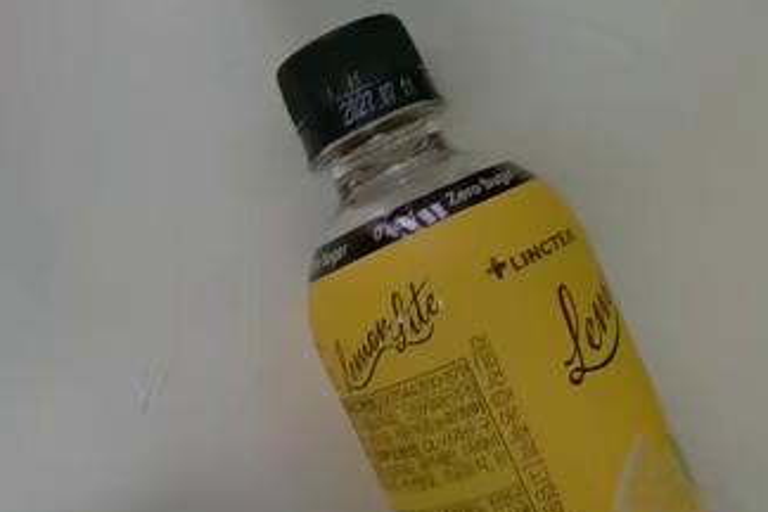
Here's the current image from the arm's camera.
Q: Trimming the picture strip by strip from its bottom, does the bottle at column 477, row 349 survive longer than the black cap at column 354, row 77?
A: No.
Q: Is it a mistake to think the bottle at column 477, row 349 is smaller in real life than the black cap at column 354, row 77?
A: Yes.
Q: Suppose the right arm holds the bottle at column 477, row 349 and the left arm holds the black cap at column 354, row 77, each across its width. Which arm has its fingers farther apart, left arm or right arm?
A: Right arm.
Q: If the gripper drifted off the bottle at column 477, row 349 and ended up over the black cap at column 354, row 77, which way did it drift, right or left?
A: Left.
